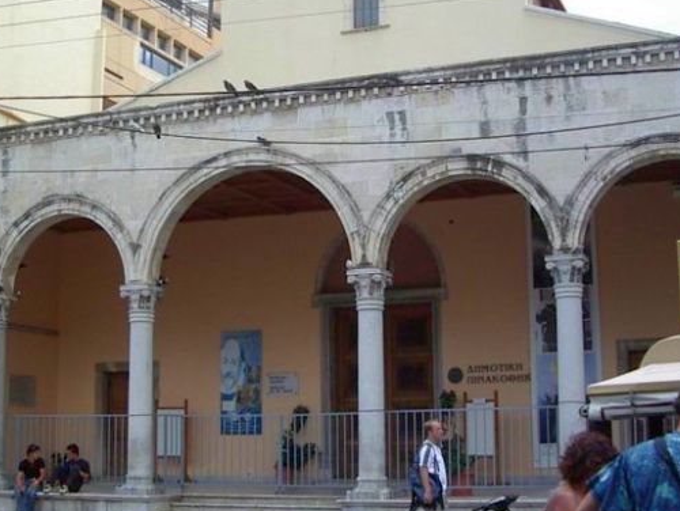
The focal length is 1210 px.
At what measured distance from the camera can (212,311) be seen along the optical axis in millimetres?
23582

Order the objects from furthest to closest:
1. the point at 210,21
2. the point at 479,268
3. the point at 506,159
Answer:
the point at 210,21, the point at 479,268, the point at 506,159

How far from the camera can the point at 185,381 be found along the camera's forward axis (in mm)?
23638

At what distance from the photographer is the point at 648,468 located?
14.9ft

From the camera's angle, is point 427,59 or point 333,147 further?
point 427,59

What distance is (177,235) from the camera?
24.2m

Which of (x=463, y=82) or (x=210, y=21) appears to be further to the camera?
(x=210, y=21)

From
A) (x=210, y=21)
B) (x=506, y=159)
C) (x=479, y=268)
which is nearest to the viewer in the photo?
(x=506, y=159)

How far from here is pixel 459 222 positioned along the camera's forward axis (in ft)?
70.8

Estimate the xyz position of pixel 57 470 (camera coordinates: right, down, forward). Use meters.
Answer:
(-4.61, 3.52, 19.85)

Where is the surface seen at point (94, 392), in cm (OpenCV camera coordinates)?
(-497, 277, 2455)

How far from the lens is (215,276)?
77.7 feet

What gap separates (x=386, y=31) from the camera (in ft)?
73.8

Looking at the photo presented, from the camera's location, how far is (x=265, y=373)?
2284 centimetres

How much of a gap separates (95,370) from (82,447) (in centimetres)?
190

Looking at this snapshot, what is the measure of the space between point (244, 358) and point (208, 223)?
2808 mm

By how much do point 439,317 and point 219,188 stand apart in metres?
4.51

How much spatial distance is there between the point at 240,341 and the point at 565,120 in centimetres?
897

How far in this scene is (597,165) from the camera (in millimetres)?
16407

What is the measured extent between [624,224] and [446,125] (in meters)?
4.72

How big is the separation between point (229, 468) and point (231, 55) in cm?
799

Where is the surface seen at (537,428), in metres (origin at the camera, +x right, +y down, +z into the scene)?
(3.04, 2.67, 18.74)

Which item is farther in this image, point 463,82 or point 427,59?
point 427,59
